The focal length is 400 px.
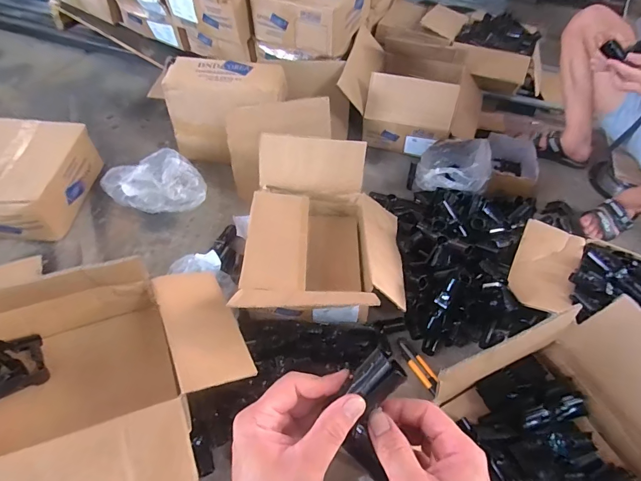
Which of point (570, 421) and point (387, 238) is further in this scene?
point (387, 238)

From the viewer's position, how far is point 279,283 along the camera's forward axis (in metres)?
0.829

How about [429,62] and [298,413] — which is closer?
[298,413]

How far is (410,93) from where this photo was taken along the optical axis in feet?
3.988

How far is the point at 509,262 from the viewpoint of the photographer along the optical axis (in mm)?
955

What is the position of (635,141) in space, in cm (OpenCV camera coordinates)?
(96.8, -30.5, 122.0)

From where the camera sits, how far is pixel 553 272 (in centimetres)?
90.9

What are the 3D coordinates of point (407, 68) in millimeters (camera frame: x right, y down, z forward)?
(309, -607, 1404)

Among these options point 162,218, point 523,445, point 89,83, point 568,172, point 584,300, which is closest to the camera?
point 523,445

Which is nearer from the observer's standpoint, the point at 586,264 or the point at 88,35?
the point at 586,264

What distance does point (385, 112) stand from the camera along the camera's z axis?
1.256 meters

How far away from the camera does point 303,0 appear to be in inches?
46.77

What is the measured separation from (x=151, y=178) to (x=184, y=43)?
673 mm

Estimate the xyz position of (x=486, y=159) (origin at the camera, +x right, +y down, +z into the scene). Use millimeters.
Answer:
(491, -240, 1170)

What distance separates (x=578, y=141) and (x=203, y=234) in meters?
1.268

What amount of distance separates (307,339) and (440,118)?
799 millimetres

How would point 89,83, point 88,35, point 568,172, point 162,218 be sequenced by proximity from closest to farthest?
point 162,218 → point 568,172 → point 89,83 → point 88,35

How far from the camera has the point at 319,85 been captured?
128.0 cm

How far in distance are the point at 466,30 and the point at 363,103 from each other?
0.646 meters

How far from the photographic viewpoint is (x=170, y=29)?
1.425m

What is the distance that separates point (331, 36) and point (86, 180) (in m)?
0.810

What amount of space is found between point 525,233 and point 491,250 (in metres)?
0.128

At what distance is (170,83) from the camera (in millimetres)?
1055
